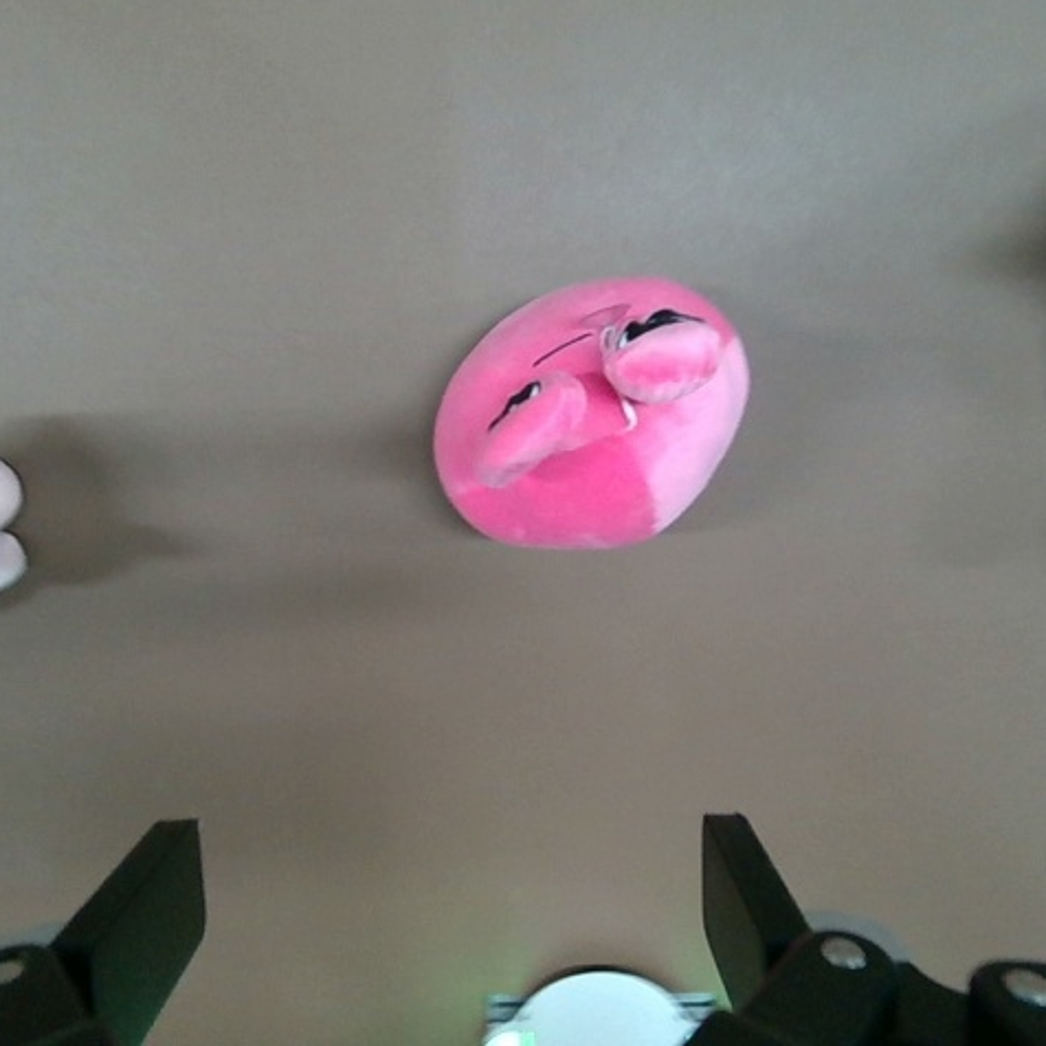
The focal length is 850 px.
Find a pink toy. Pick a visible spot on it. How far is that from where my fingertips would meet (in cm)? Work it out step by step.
Where the fingertips would meet: pixel (454, 831), depth: about 16.4 cm
Pink toy: pixel (590, 414), depth: about 41.3 cm
Forward = object depth - fingertip depth = 41.3 - 16.4 = 24.9 cm
Right of the fingertips: about 4.9 cm
Down from the fingertips: about -11.2 cm
Straight-line distance = sqrt(forward^2 + right^2 + down^2) = sqrt(24.9^2 + 4.9^2 + (-11.2)^2) = 27.7 cm
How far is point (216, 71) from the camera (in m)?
0.52
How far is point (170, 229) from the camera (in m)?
0.55
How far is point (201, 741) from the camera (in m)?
0.64
